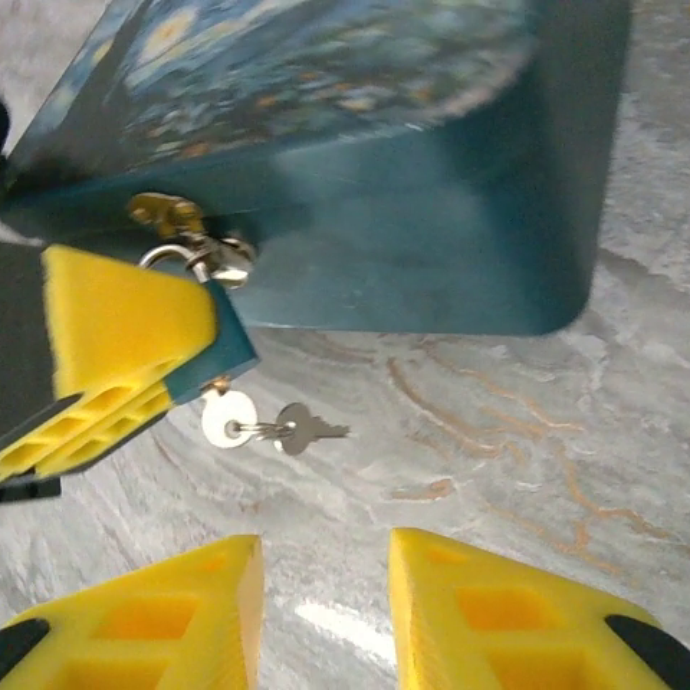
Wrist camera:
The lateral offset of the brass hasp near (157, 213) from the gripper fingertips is 40 millimetres to the left.
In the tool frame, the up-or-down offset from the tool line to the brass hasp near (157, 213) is 43 millimetres up.
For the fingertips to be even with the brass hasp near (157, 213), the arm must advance 68 millimetres.
